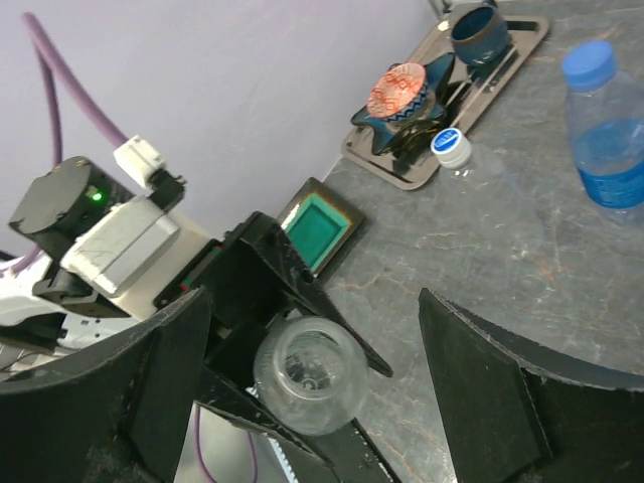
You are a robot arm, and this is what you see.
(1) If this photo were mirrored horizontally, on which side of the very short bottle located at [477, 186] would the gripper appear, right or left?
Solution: right
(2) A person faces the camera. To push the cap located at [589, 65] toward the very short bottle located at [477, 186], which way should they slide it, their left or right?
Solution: right
